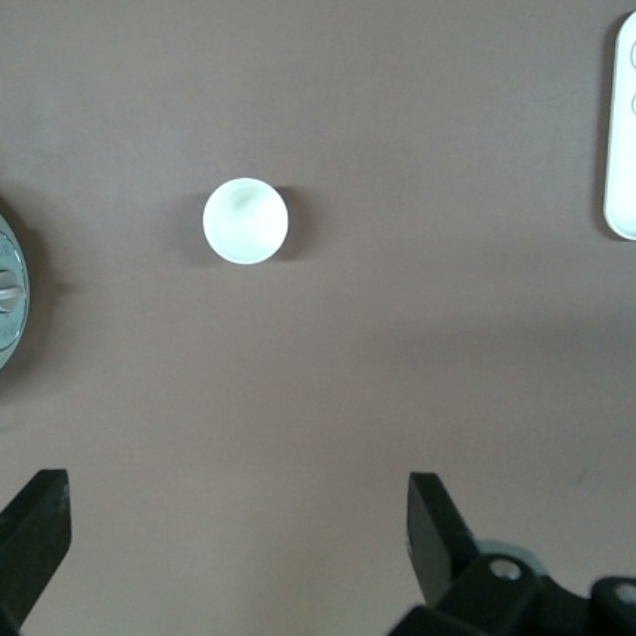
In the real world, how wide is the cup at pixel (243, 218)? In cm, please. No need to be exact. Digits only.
8

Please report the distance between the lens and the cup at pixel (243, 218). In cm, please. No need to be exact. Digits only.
53

